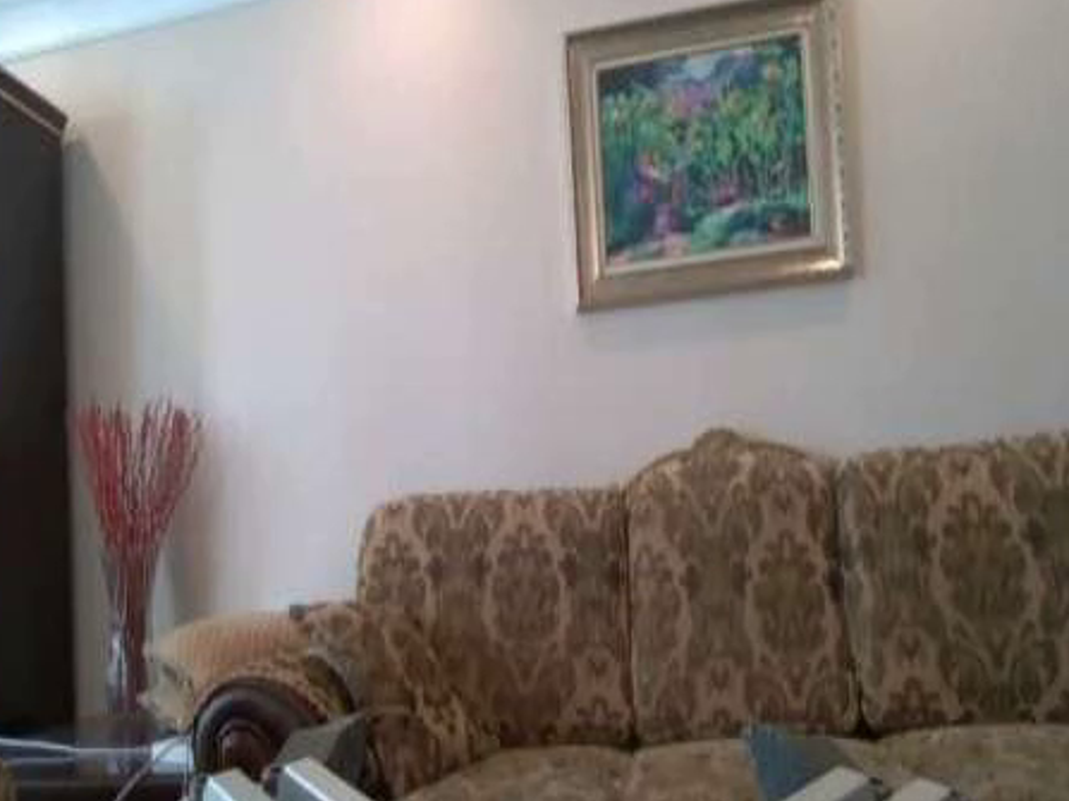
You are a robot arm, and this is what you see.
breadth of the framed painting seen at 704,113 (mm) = 770
